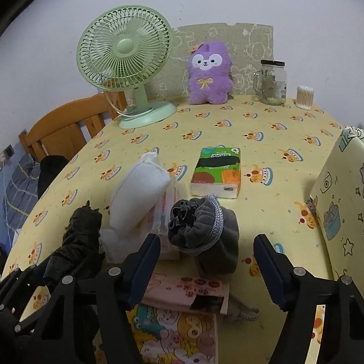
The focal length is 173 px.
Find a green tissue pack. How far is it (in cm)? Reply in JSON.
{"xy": [217, 172], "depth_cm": 19.1}
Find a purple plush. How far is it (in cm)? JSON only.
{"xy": [209, 73], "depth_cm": 40.3}
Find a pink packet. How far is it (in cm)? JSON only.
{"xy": [185, 288], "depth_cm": 10.4}
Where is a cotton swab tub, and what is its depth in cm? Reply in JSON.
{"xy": [304, 97], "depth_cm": 39.7}
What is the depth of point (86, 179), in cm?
25.4
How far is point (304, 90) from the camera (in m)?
0.383
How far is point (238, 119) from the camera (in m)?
0.360
